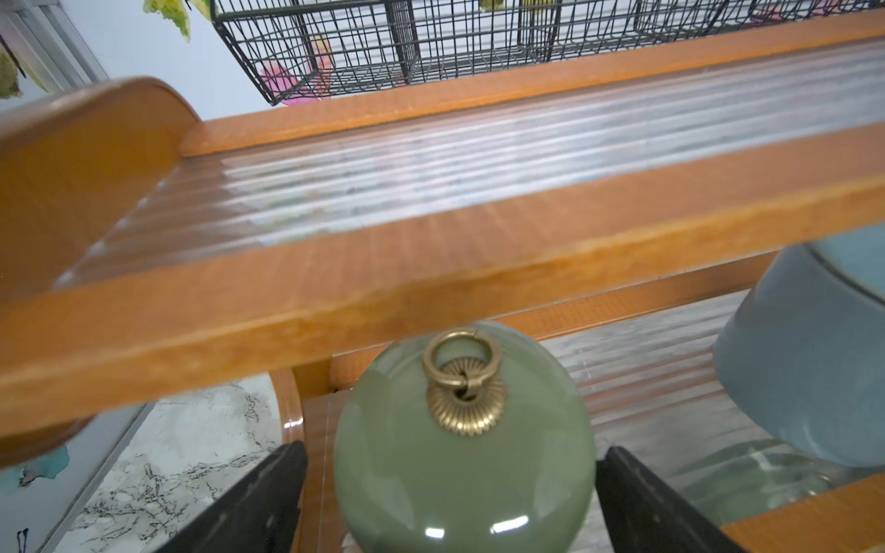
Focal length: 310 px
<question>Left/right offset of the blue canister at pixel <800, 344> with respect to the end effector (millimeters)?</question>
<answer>Right by 147 millimeters.</answer>
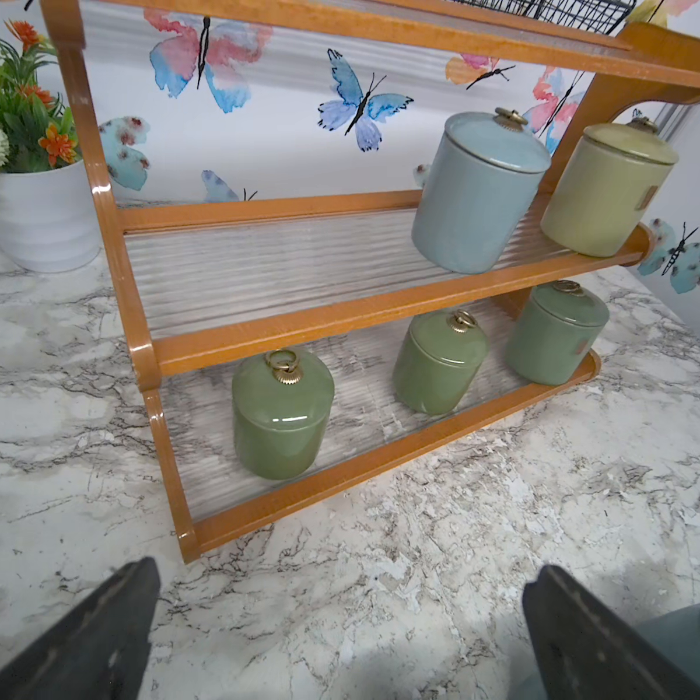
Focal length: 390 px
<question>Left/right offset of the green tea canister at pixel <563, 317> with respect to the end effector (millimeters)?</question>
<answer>Right by 224 millimeters.</answer>
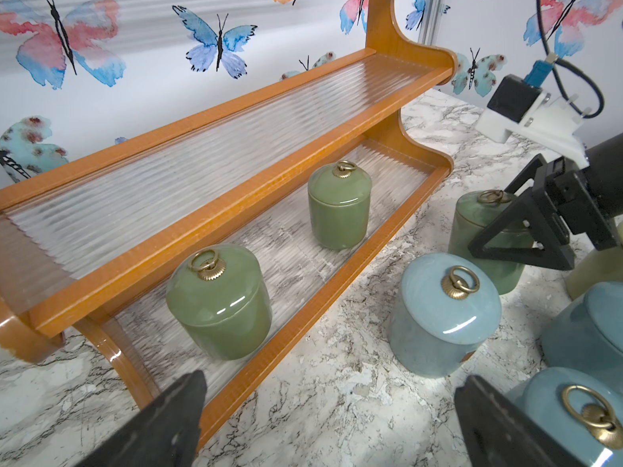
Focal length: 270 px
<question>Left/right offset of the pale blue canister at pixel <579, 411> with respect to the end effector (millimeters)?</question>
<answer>Right by 154 millimeters.</answer>
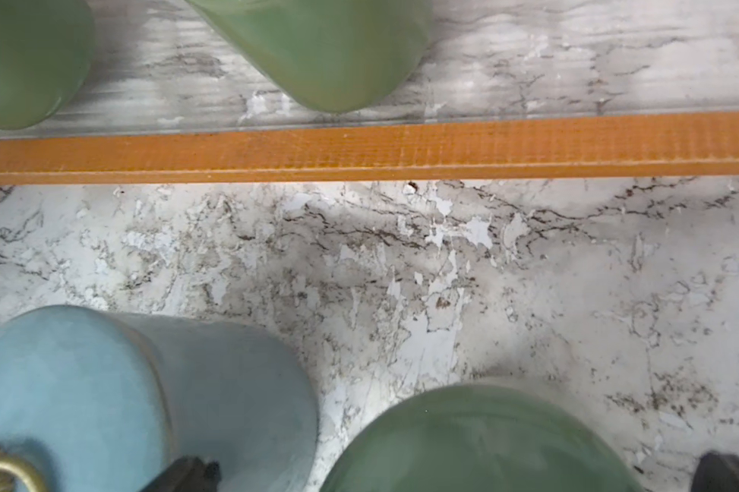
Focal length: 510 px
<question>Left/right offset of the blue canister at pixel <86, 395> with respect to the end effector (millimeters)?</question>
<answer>Left by 85 millimeters.</answer>
